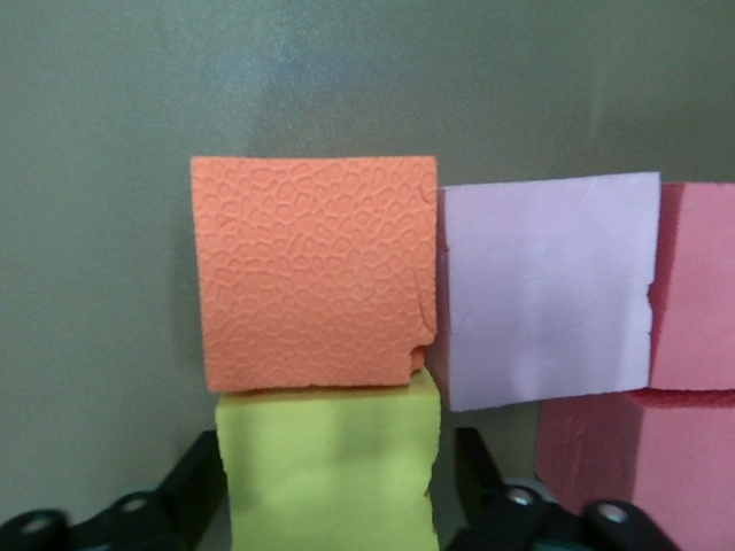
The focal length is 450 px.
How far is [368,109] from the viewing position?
163mm

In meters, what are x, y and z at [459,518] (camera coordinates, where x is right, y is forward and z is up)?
(0.040, 0.199, -0.109)

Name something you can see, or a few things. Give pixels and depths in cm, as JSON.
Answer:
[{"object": "yellow-green cube", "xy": [331, 471], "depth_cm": 12.0}]

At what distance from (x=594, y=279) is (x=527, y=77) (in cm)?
9.3

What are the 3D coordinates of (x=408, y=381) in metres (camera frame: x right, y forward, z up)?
(0.010, 0.118, -0.028)

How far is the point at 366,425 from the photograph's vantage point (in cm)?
11.8

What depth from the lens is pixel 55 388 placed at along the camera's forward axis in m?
0.171

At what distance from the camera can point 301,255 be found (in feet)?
0.354

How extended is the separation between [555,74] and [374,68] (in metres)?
0.069

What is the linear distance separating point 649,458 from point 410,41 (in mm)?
157

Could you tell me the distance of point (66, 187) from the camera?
0.520ft

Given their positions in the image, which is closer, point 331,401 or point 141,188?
point 331,401

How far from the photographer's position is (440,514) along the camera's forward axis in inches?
7.79

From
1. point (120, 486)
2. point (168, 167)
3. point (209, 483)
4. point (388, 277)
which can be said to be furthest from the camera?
point (120, 486)

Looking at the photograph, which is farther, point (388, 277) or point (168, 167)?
point (168, 167)

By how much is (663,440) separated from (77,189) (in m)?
0.208

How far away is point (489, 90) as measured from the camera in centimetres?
16.6

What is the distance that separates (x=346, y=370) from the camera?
11.5 cm
